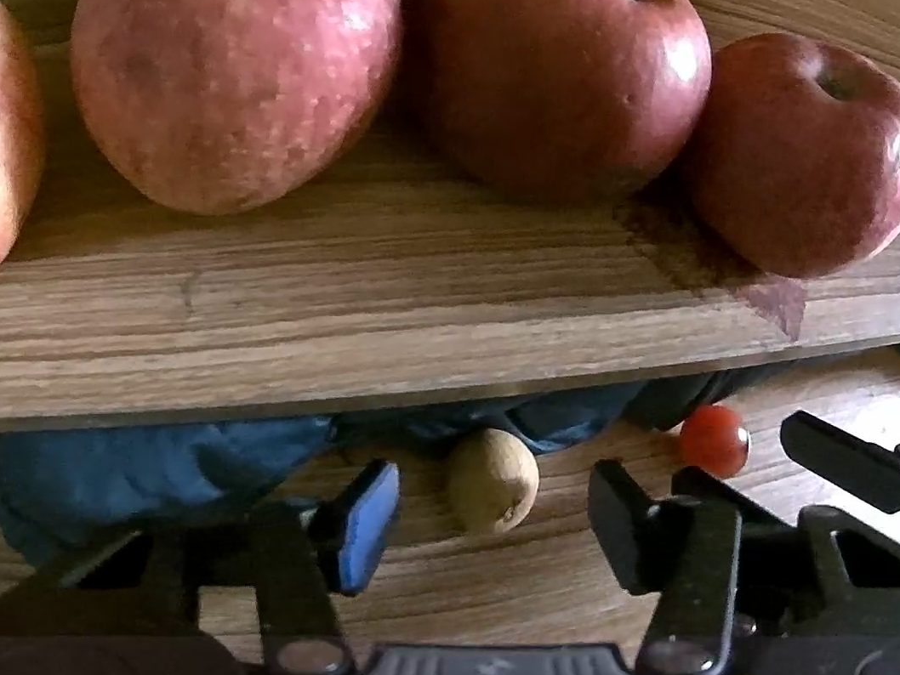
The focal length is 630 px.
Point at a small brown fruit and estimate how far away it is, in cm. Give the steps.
Location: (494, 480)
Opposite edges: (467, 437), (515, 527)
Size in pixels = √((515 − 467)² + (527 − 437)²) = 102 px
Real size ≈ 2.9 cm
Depth = focal length × real size ÷ size in pixels = 630 × 2.9 ÷ 102 = 17.9 cm
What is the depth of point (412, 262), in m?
0.134
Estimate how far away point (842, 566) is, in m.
0.073
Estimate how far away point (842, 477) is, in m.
0.178
